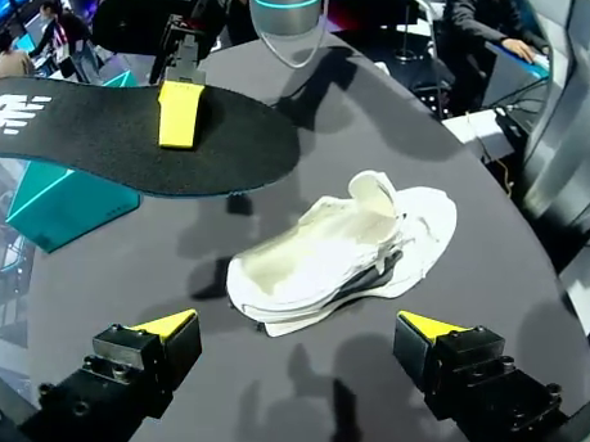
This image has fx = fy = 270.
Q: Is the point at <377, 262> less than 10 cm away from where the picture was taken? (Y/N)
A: N
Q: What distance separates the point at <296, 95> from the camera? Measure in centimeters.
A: 56.2 cm
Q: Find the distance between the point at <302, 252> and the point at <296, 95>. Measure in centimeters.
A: 41.5 cm
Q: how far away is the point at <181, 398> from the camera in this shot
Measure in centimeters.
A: 27.1 cm
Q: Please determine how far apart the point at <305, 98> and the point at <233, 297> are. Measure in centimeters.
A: 46.3 cm
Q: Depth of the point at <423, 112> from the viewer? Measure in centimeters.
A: 48.5 cm
